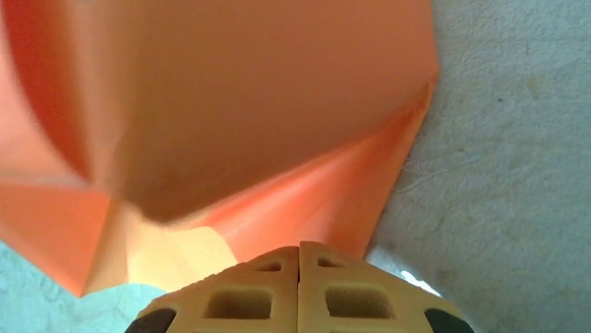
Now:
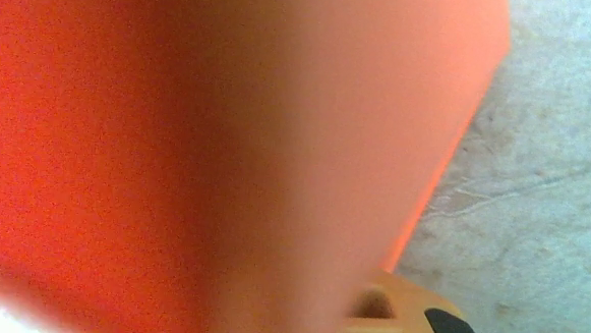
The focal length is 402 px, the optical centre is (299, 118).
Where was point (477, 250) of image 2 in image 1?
[421, 221]
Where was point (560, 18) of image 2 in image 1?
[467, 21]
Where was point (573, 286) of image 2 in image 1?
[495, 249]
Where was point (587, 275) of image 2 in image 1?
[504, 238]
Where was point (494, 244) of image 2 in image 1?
[433, 215]
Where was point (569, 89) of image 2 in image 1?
[477, 77]
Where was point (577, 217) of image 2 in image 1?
[493, 186]
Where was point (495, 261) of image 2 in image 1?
[435, 230]
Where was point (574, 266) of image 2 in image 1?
[494, 230]
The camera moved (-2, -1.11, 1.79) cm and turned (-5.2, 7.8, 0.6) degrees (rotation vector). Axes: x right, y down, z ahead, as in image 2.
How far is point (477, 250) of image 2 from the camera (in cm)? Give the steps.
In image 1: (421, 221)
Lens distortion: small
Corrected for the turn = (421, 221) rotated by (5.2, -7.8, -0.6) degrees = (362, 179)
Shift in x = 362 - 477 = -115 px
Pixels from centre = 362 - 299 = 63 px
Depth = (focal length * move right - pixels from centre * move ahead) / shift = (402 * (-2) - 63 * 1.79) / (-115) = (-804 - 112.77) / (-115) = -916.77 / (-115) = 8.0 cm
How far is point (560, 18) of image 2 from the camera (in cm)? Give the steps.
In image 1: (467, 21)
Lens distortion: small
Corrected for the turn = (467, 21) rotated by (5.2, -7.8, -0.6) degrees = (408, -15)
Shift in x = 408 - 560 = -152 px
Pixels from centre = 408 - 299 = 109 px
Depth = (focal length * move right - pixels from centre * move ahead) / shift = (402 * (-2) - 109 * 1.79) / (-152) = (-804 - 195.11) / (-152) = -999.11 / (-152) = 6.6 cm
